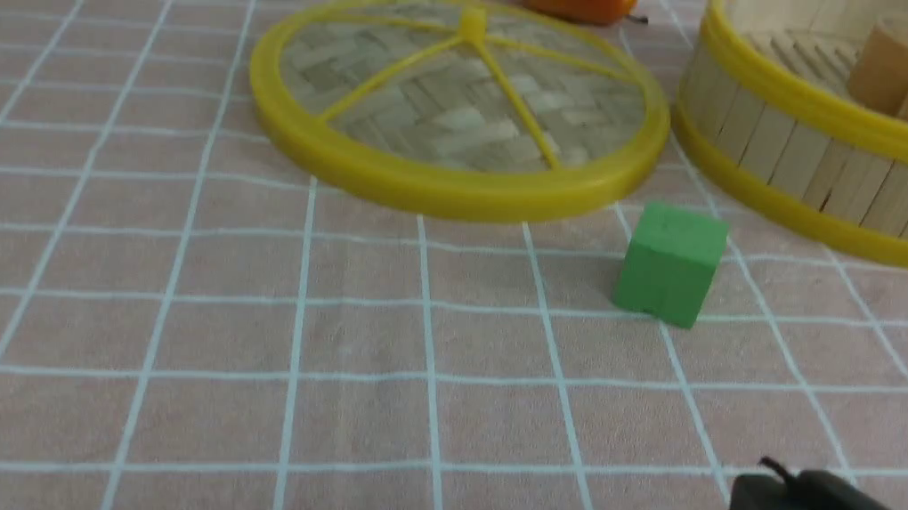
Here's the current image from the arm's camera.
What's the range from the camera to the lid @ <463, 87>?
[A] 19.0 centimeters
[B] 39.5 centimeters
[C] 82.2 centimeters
B

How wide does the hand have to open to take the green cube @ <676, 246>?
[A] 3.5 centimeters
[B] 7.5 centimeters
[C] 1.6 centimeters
A

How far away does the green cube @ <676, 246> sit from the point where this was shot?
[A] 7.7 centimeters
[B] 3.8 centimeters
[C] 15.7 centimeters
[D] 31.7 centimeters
D

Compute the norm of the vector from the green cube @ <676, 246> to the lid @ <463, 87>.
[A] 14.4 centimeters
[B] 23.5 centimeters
A

